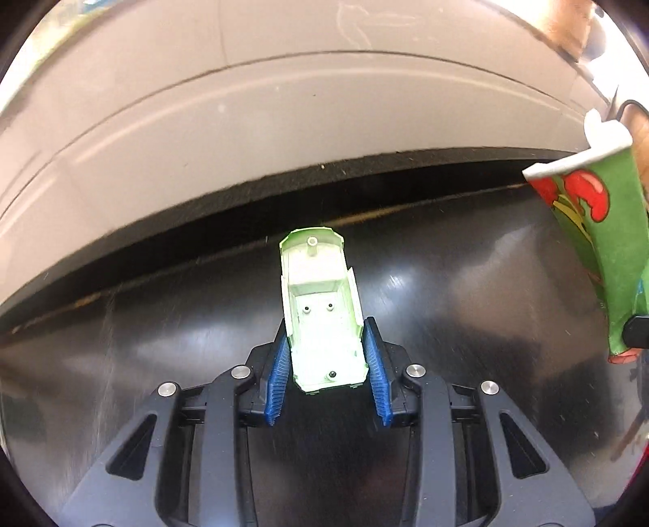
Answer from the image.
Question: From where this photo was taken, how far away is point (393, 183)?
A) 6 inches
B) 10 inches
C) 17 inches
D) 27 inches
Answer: A

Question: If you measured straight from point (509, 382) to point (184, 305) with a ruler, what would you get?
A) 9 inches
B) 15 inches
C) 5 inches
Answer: A

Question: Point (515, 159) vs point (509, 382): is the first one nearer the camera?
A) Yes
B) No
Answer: B

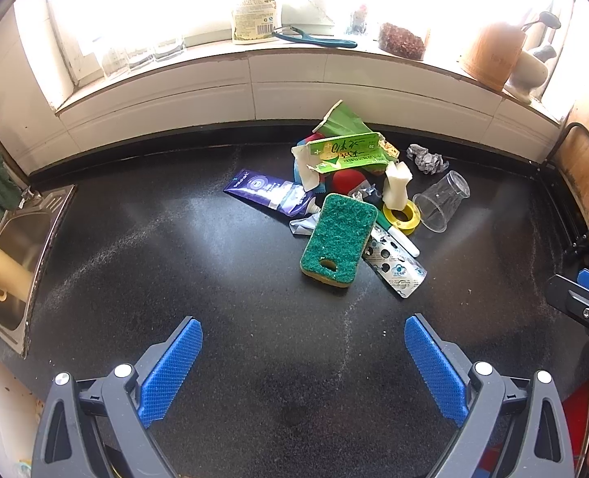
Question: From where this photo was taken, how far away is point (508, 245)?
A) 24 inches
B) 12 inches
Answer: B

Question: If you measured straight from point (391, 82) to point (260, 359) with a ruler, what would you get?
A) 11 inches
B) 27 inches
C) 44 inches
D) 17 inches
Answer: D

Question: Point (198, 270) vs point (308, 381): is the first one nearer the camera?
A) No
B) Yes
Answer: A

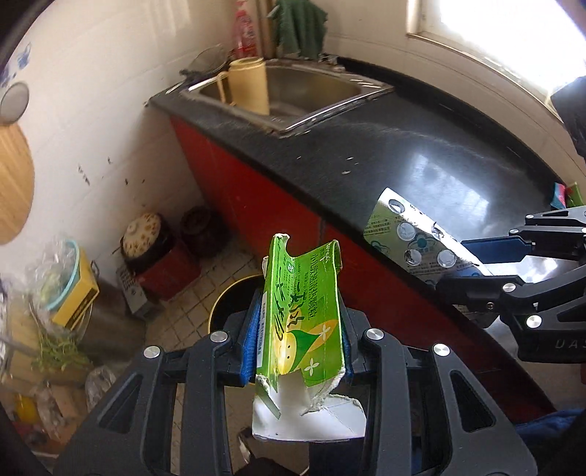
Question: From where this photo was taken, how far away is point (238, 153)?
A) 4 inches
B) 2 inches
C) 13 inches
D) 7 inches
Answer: C

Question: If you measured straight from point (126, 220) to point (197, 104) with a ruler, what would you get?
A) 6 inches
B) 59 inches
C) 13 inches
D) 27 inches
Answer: D

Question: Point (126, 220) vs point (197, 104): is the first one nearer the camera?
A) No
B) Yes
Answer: A

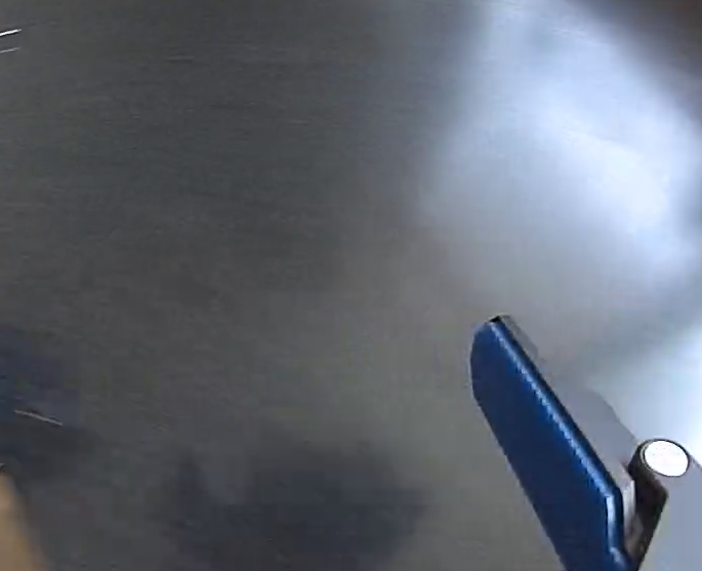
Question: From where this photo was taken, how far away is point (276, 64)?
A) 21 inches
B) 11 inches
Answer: B

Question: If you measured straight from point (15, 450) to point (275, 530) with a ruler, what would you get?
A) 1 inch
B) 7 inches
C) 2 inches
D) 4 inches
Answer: D

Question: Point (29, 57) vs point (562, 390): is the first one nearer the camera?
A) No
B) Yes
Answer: A

